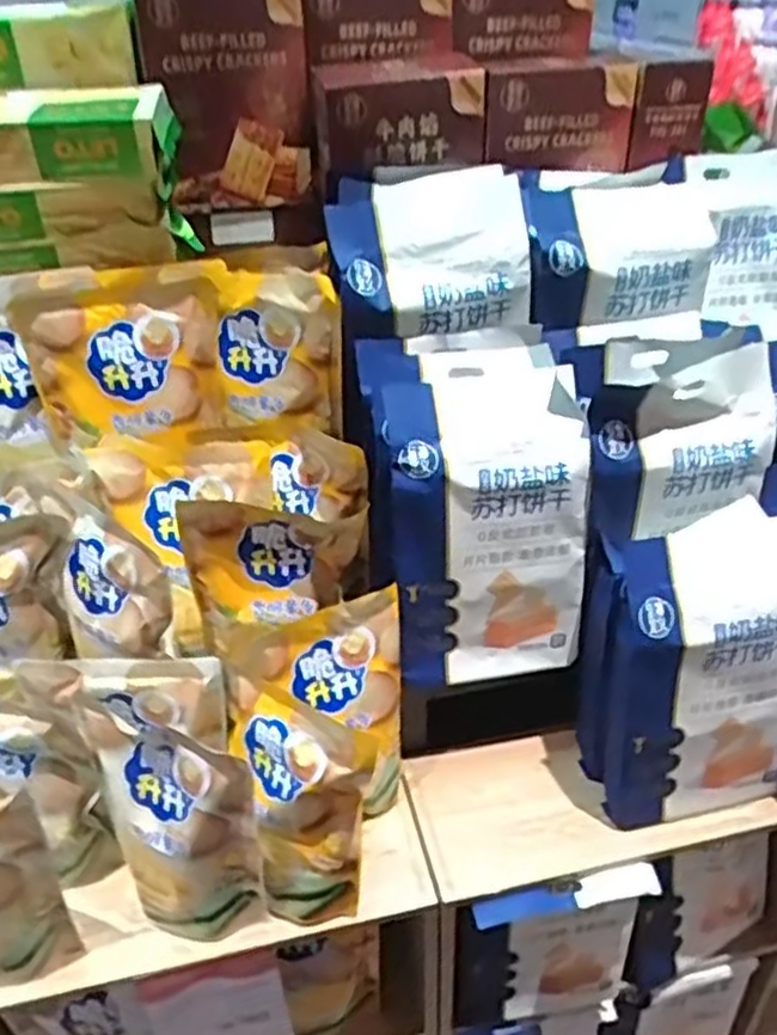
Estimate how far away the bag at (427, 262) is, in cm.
93.7
